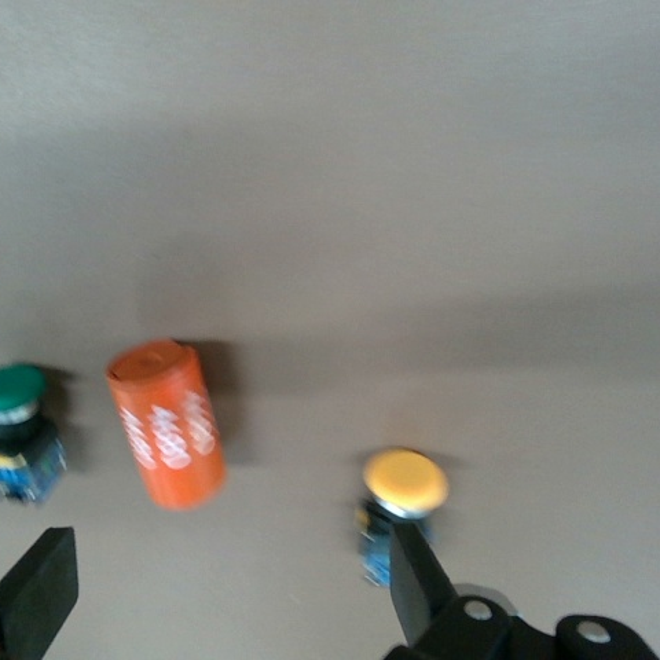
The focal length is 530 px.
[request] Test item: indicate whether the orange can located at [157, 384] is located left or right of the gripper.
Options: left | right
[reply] left
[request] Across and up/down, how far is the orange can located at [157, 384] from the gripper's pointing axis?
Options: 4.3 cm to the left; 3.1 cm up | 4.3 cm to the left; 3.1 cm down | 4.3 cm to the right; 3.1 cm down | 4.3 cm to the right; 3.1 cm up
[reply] 4.3 cm to the left; 3.1 cm up
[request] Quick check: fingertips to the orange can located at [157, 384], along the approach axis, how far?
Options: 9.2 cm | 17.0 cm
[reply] 9.2 cm
